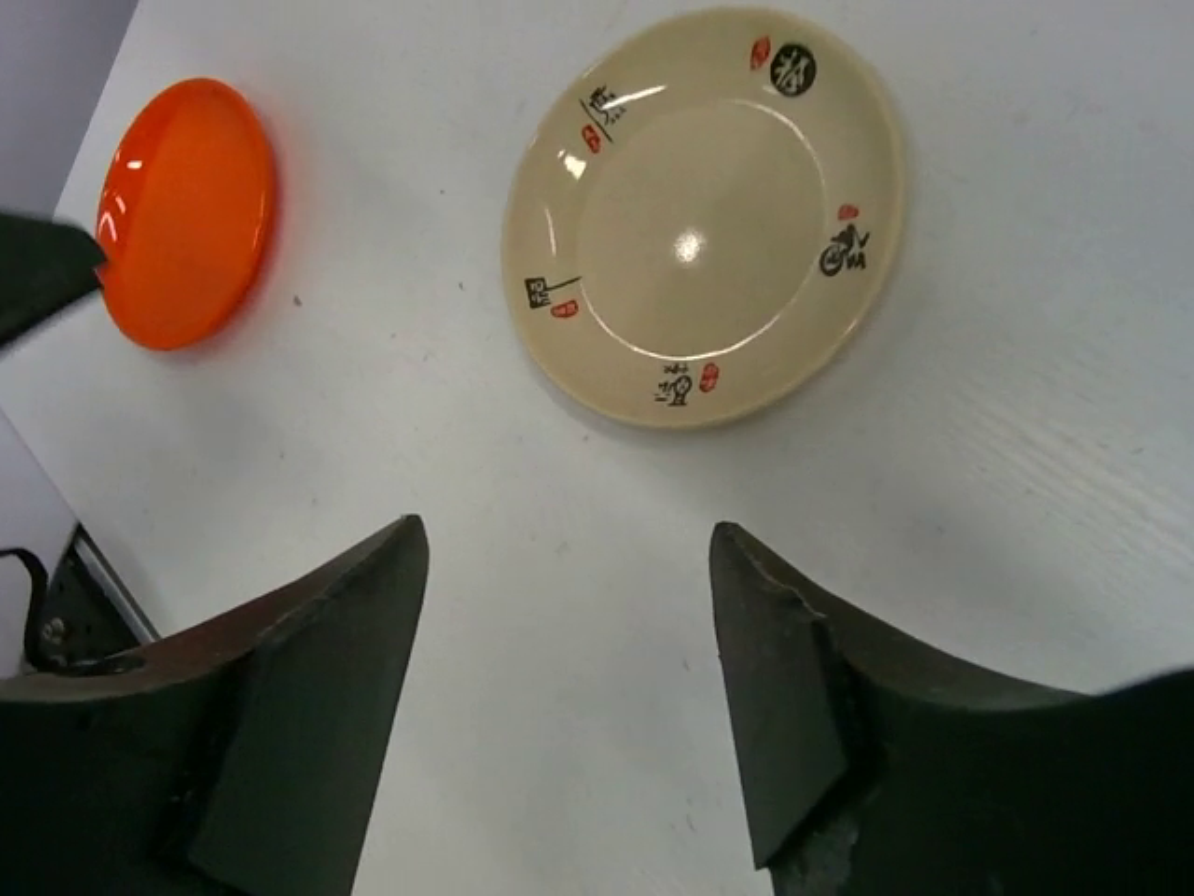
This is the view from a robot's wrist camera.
1. What distance separates the glossy orange plate at (189, 196) from the camera, in centimetres?
I'd estimate 41.5 centimeters.
2. Planning a pinch grasp: is the beige plate at (706, 210) narrower than the 10 centimeters finger gap?
Nope
